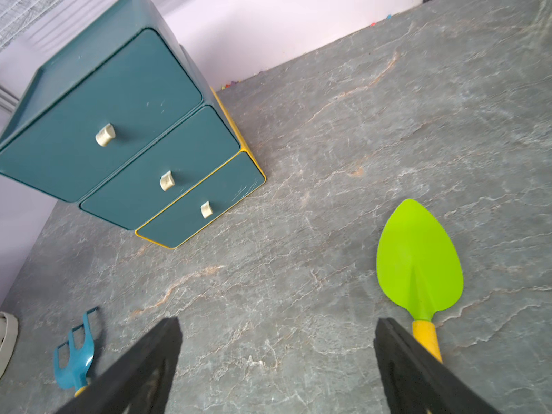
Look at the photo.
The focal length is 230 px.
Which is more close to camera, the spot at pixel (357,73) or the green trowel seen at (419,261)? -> the green trowel seen at (419,261)
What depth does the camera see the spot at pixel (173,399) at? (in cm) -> 27.5 cm
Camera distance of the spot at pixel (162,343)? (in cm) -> 8.4 cm
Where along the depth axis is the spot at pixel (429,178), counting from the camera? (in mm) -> 271 mm
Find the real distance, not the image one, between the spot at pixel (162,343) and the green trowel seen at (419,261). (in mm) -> 236 mm
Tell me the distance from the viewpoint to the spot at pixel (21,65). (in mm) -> 546 mm
